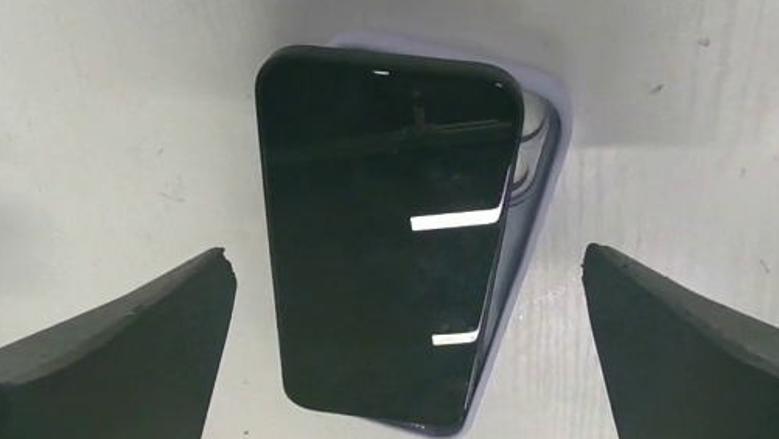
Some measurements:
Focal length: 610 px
1. Planning a pinch grasp on the phone at <389, 148>: how wide is it? Use a full sentence.
Width-wise, the phone at <389, 148> comes in at 74 millimetres.
2. what is distance of the phone at <389, 148> to the camera
Use a full sentence.
The depth of the phone at <389, 148> is 170 millimetres.
